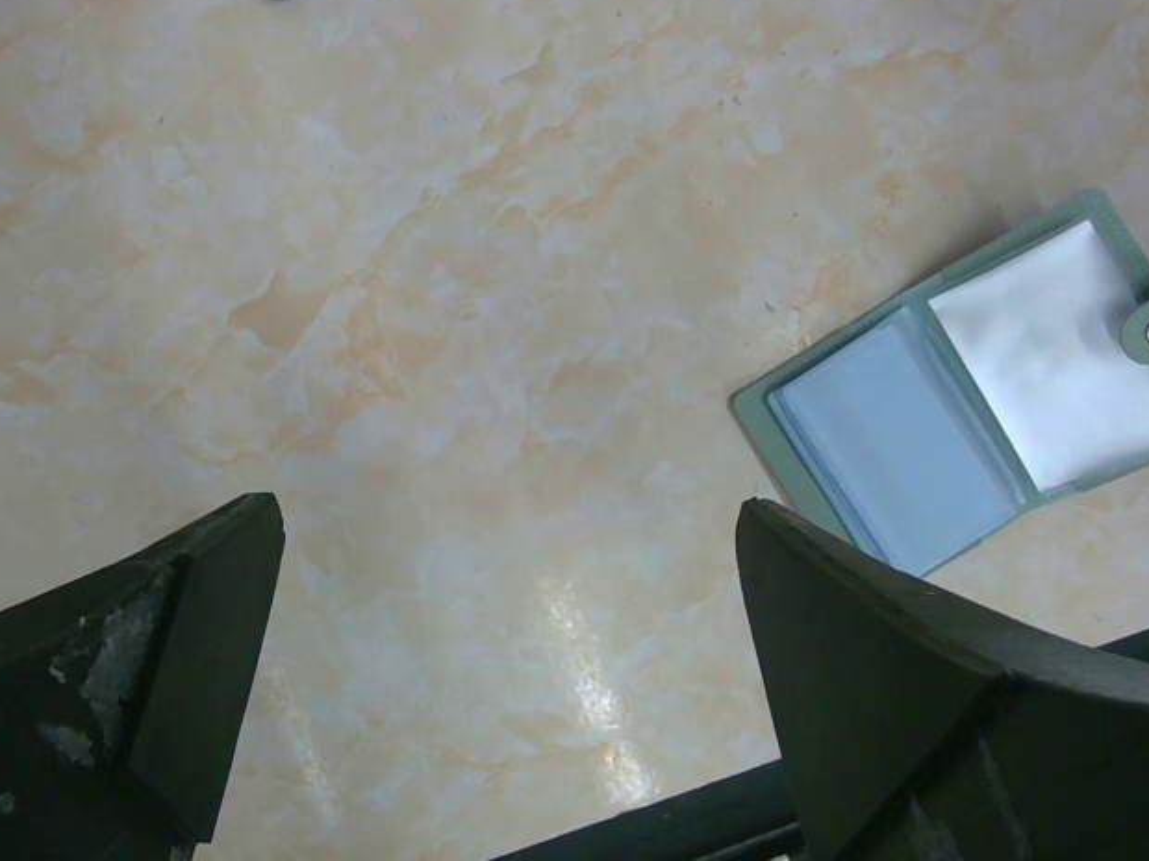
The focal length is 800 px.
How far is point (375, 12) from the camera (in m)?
0.34
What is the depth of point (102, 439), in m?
0.33
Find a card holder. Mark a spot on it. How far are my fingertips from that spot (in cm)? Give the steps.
Where the fingertips would meet: at (502, 521), depth: about 14.9 cm
Card holder: at (1022, 380), depth: about 31.2 cm
Ahead = object depth - fingertip depth = 31.2 - 14.9 = 16.3 cm
Right of the fingertips: about 20.4 cm
Down from the fingertips: about -3.4 cm
Straight-line distance = sqrt(ahead^2 + right^2 + down^2) = sqrt(16.3^2 + 20.4^2 + (-3.4)^2) = 26.3 cm
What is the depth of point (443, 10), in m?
0.34
